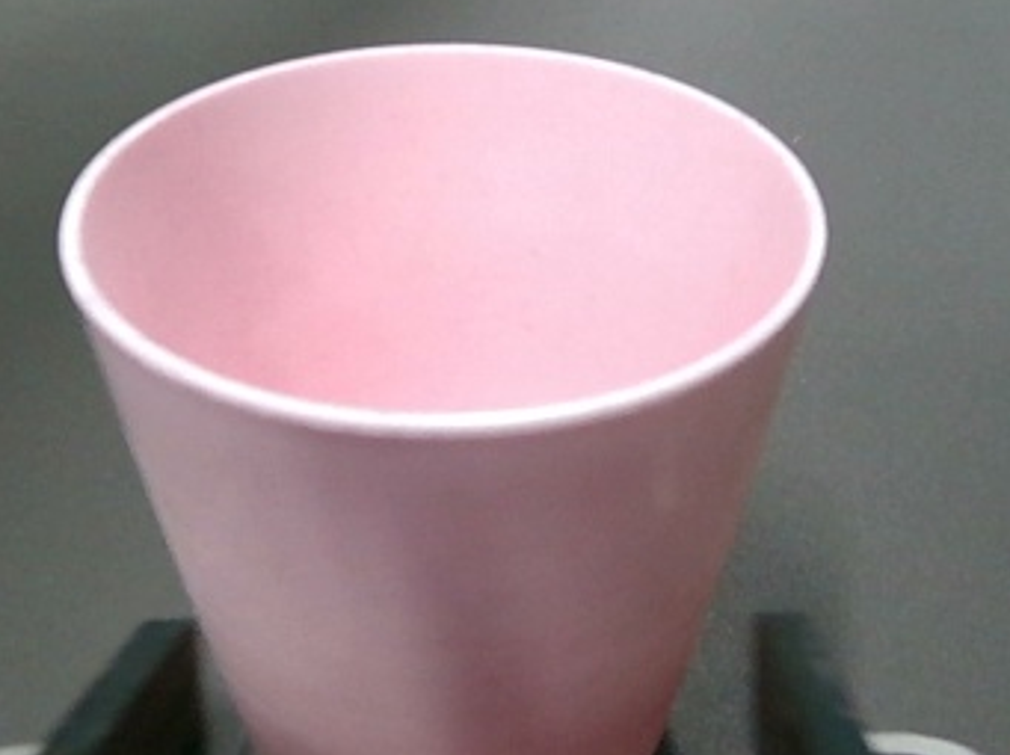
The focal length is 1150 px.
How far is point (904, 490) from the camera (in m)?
0.203
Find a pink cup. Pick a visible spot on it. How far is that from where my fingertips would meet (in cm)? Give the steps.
Where the fingertips would meet: pixel (482, 706), depth ≈ 16.4 cm
Pink cup: pixel (442, 312), depth ≈ 16.1 cm
Ahead = object depth - fingertip depth = 16.1 - 16.4 = -0.3 cm
Right of the fingertips ≈ -0.5 cm
Down from the fingertips ≈ -5.7 cm
Total distance = √(ahead² + right² + down²) = √((-0.3)² + (-0.5)² + (-5.7)²) = 5.7 cm
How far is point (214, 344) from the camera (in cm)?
13.7
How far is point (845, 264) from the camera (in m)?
0.268
